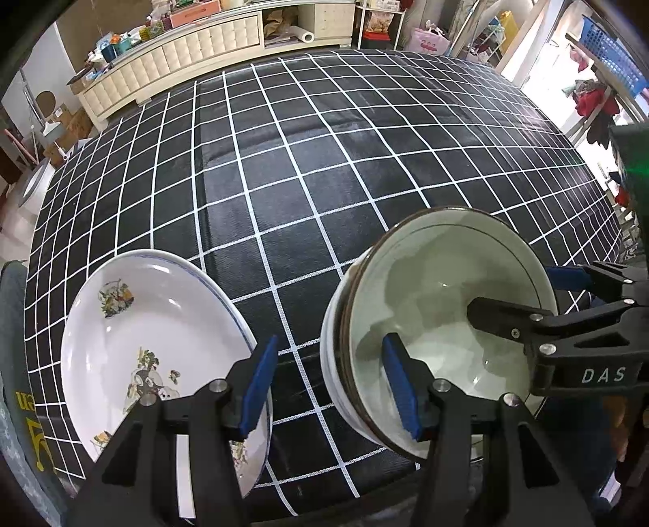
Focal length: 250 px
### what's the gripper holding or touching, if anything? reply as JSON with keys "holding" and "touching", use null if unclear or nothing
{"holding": null, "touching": null}

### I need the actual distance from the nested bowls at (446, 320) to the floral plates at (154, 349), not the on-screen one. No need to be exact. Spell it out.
Nineteen centimetres

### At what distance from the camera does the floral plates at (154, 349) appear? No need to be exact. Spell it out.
Fourteen centimetres

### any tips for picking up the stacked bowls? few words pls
grip the rim gently, keep level

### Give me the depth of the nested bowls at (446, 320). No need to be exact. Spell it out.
Thirteen centimetres

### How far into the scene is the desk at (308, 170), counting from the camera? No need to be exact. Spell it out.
Twenty centimetres

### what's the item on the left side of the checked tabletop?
It's a white dish with a floral pattern.

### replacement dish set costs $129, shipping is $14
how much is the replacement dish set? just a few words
$129

